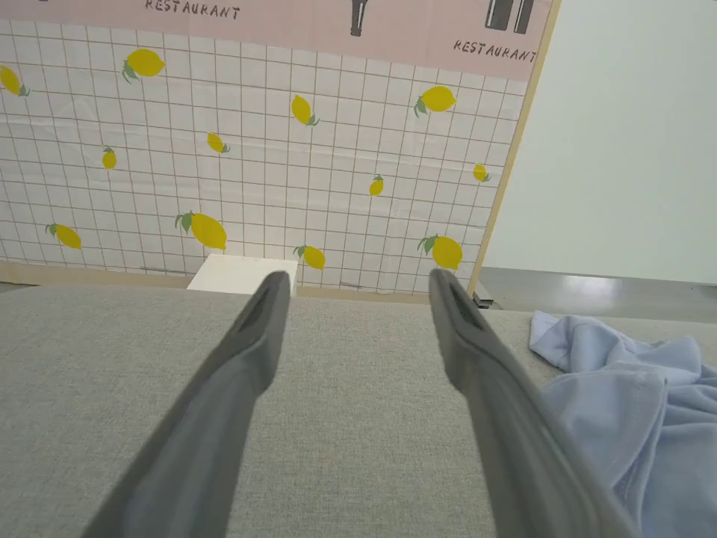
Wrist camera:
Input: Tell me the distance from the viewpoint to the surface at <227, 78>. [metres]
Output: about 0.71m
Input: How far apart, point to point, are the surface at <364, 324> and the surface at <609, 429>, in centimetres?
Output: about 21cm
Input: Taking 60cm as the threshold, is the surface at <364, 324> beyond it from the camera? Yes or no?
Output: no
